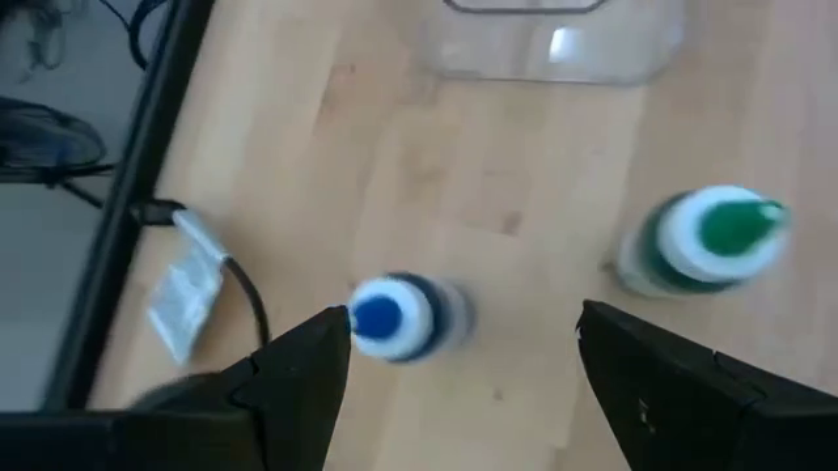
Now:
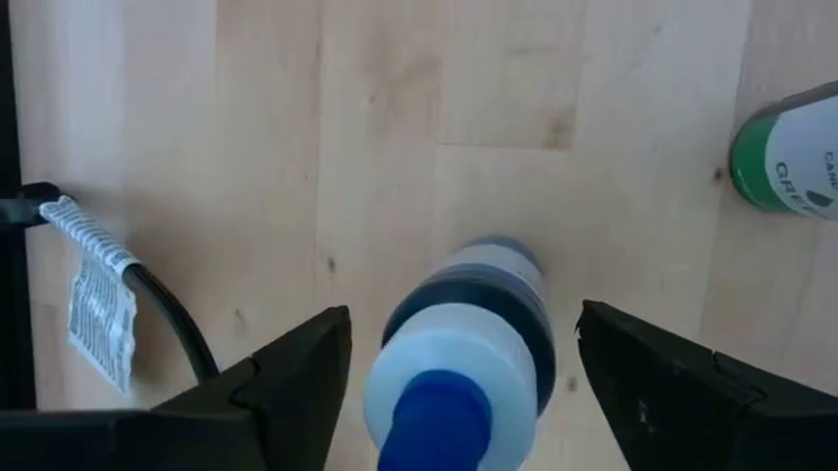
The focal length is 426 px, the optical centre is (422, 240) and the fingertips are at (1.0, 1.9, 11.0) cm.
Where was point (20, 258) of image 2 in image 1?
[134, 247]
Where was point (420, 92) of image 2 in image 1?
[432, 185]
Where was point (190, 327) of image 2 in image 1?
[259, 306]
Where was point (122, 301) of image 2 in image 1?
[208, 285]
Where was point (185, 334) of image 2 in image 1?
[255, 309]
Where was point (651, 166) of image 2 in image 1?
[565, 254]
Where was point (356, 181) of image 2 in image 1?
[381, 232]
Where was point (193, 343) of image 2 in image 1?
[258, 316]
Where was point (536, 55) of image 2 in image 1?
[503, 176]
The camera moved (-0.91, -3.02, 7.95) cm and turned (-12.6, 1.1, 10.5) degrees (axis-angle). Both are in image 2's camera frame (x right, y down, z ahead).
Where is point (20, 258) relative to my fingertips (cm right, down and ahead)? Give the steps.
In image 1: (134, 247)
Lens distortion: small
With the camera's turn undone = (134, 247) rotated by (12.6, -1.1, -10.5) degrees = (117, 207)
Parallax in x = 117 - 20 = 97 px
Pixels from centre = 117 - 422 = -305 px
Depth = (focal length * move right - pixels from centre * move ahead) / parallax = (426 * (-0.91) - (-305) * 7.95) / 97 = (-387.66 - (-2424.75)) / 97 = 2037.09 / 97 = 21.0 cm
Right of the camera ≈ -20.1 cm
Down from the camera ≈ 0.9 cm
Offset = (right, down, depth) - fingertips = (-20.1, 0.9, 21.0) - (1.0, 1.9, 11.0) = (-21.1, -1.0, 10.0) cm
Would the fingertips close on that exact spot? no
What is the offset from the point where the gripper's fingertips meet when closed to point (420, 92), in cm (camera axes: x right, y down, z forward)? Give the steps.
In image 1: (432, 185)
Lens distortion: small
With the camera's turn undone = (432, 185) rotated by (12.6, -1.1, -10.5) degrees = (404, 86)
Parallax in x = 404 - 420 = -16 px
Pixels from centre = 404 - 422 = -18 px
Depth = (focal length * move right - pixels from centre * move ahead) / parallax = (426 * (-0.91) - (-18) * 7.95) / (-16) = (-387.66 - (-143.1)) / (-16) = -244.56 / (-16) = 15.3 cm
Right of the camera = (x - centre x) * depth / focal length = (420 - 422) * 15.3 / 426 = -0.1 cm
Down from the camera = (y - centre y) * depth / focal length = (92 - 240) * 15.3 / 426 = -5.3 cm
Offset = (right, down, depth) - fingertips = (-0.1, -5.3, 15.3) - (1.0, 1.9, 11.0) = (-1.1, -7.2, 4.3) cm
Would the fingertips close on that exact spot? no
